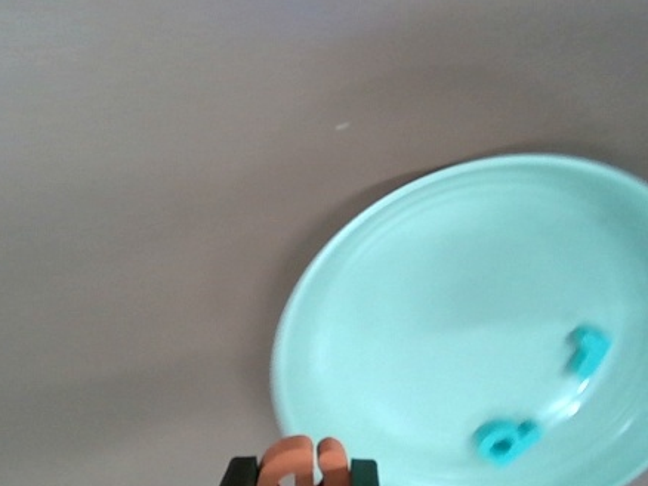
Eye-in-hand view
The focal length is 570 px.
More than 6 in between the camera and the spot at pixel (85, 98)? Yes
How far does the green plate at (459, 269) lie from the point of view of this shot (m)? 0.253
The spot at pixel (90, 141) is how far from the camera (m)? 0.236
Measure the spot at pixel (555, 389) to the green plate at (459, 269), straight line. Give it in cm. 8.6
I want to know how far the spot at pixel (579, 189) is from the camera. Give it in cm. 23.2
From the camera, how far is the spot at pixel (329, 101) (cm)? 23.1
